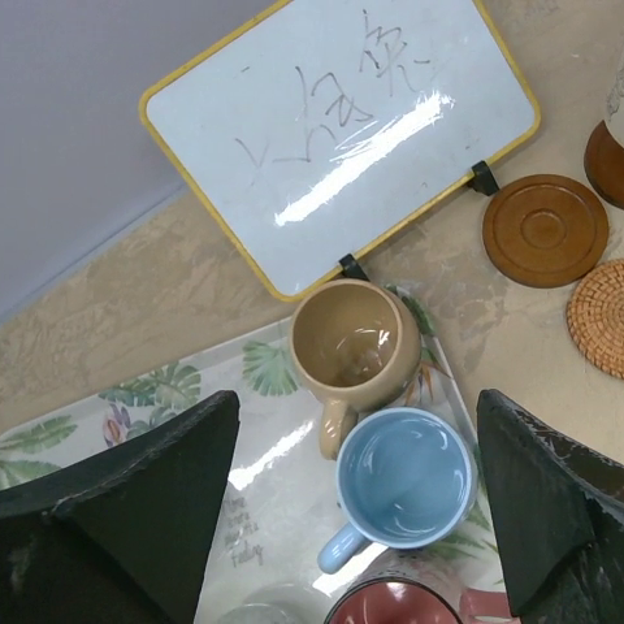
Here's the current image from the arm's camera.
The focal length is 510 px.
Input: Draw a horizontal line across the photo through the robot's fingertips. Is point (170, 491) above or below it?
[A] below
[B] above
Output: A
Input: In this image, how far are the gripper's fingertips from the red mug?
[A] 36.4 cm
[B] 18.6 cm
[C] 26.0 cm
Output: B
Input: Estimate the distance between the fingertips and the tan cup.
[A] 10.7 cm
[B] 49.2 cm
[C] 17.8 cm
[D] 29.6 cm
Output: D
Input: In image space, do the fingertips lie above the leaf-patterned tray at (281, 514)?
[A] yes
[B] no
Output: A
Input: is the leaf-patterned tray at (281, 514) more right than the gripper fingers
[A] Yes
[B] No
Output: B
